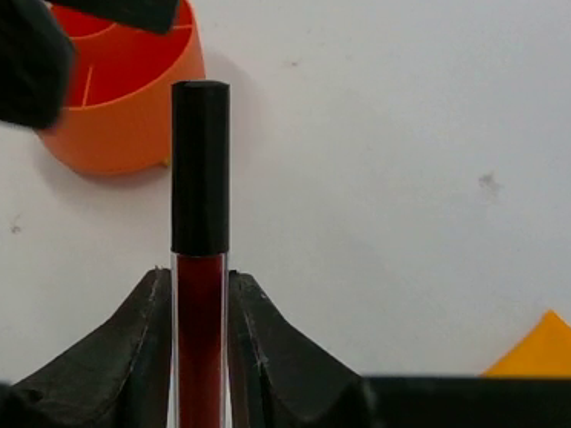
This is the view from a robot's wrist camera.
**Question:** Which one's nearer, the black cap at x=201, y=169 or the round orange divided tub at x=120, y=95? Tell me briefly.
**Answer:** It looks like the black cap is nearer.

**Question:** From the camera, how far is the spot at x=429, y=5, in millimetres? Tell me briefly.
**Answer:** 567 mm from the camera.

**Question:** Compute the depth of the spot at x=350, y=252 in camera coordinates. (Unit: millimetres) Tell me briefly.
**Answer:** About 426 mm.

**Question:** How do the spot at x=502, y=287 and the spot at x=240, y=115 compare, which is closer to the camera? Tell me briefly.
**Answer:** That's the spot at x=502, y=287.

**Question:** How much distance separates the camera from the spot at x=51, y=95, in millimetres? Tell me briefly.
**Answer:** It's about 79 mm away.

